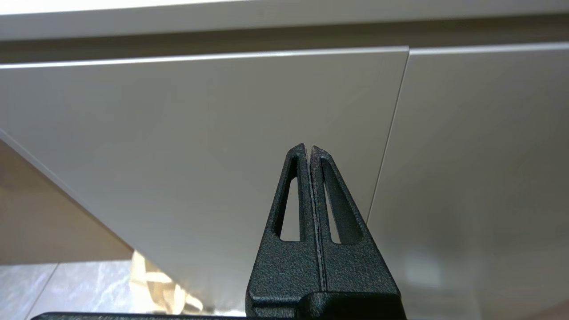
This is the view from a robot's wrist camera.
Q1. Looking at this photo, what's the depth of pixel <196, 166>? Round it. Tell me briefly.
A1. Pixel <196, 166> is at a depth of 45 centimeters.

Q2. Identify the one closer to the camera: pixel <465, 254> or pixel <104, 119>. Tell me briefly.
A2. Between pixel <465, 254> and pixel <104, 119>, the one that comes first in depth is pixel <104, 119>.

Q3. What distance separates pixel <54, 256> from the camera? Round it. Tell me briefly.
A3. The range from the camera to pixel <54, 256> is 110 centimeters.

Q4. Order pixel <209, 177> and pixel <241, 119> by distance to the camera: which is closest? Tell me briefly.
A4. Looking at pixel <209, 177> and pixel <241, 119>, the camera sits closer to pixel <241, 119>.

